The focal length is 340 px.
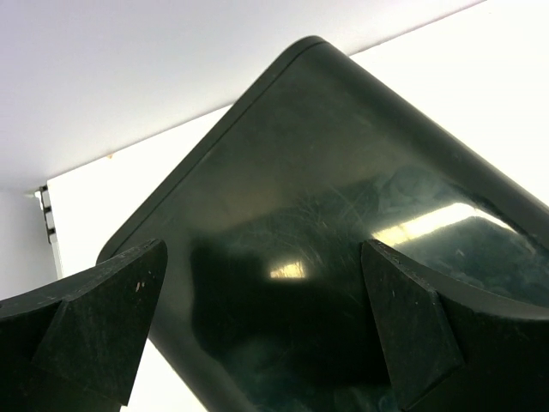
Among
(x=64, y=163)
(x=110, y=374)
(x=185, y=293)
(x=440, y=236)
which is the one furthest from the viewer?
(x=64, y=163)

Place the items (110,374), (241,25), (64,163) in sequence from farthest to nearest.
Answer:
(64,163), (241,25), (110,374)

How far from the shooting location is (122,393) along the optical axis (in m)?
0.109

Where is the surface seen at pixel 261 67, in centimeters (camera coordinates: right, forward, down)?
(-1.6, 33.1, -14.2)

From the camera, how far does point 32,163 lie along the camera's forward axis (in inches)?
14.12

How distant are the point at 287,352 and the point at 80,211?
33.8 centimetres

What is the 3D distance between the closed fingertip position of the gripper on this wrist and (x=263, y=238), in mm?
15

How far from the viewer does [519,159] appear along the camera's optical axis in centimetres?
30.8

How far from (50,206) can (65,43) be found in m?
0.244

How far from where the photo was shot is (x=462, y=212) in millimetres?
148

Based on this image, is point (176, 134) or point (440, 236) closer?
point (440, 236)

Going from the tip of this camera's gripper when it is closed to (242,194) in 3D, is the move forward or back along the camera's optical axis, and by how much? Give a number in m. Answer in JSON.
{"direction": "forward", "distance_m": 0.021}

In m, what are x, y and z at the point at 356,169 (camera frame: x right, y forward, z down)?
(0.038, 0.160, -0.020)

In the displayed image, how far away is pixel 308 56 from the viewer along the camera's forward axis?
178 mm

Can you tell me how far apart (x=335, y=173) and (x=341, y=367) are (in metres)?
0.089

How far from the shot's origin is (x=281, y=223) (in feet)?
0.536

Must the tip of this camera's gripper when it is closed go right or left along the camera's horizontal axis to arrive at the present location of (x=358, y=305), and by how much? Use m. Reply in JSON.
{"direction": "right", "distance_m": 0.042}

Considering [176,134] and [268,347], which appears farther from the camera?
[176,134]

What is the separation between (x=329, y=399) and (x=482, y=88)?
32.1 centimetres

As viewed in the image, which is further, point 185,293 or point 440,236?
point 185,293

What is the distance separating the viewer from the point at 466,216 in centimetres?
14.7

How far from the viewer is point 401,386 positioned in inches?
4.18

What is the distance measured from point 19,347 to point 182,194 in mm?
116

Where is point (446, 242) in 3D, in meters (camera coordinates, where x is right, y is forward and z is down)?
(0.075, 0.147, 0.014)

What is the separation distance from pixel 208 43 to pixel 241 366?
25.0 centimetres

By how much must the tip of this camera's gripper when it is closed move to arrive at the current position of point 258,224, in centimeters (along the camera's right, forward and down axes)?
(-0.3, 1.6, -1.0)

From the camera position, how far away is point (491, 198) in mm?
148
